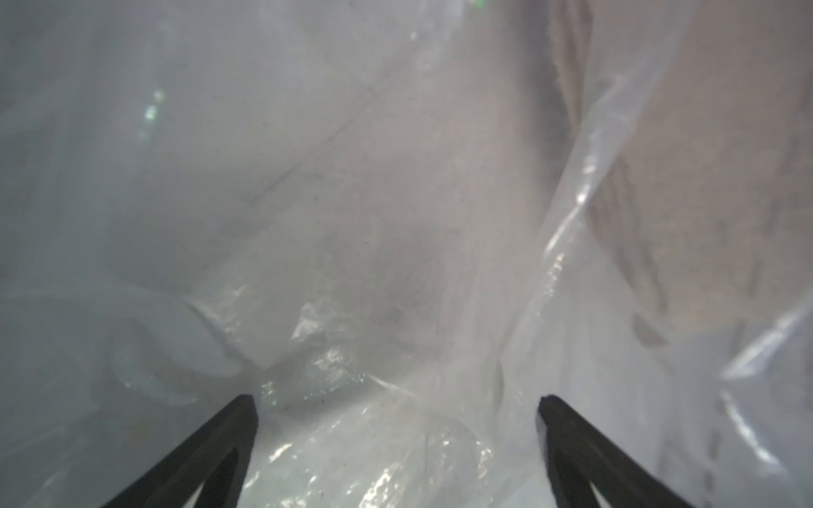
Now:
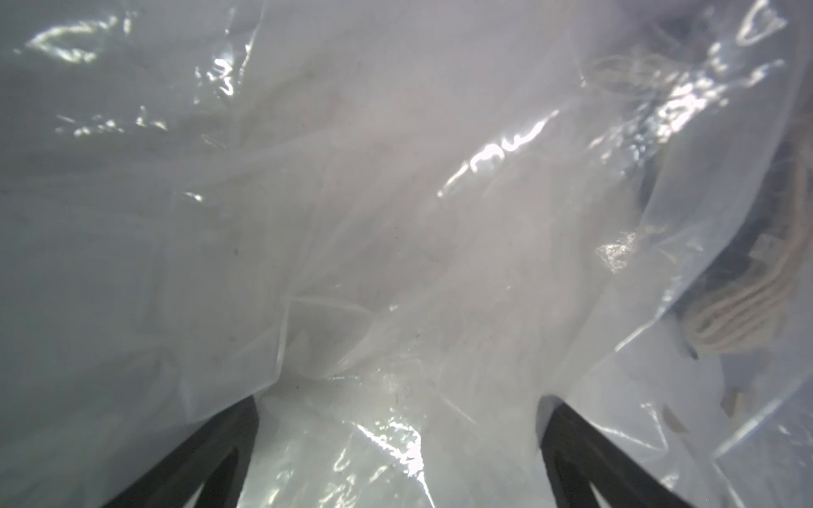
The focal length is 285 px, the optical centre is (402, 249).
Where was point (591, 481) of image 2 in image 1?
on the gripper
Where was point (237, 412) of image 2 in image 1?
on the gripper
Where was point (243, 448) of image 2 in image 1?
on the gripper
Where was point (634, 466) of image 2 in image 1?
on the gripper
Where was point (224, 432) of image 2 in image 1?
on the gripper
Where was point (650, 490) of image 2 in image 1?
on the gripper
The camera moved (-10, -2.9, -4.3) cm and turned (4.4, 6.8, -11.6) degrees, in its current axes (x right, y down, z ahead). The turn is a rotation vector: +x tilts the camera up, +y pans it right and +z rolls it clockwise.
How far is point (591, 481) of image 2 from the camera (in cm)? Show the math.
Match in image 1: it moves with the camera, so can't triangulate
Depth by eye ≈ 7.2 cm
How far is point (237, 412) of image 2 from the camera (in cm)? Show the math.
Match in image 1: it moves with the camera, so can't triangulate
Depth by eye ≈ 8.6 cm
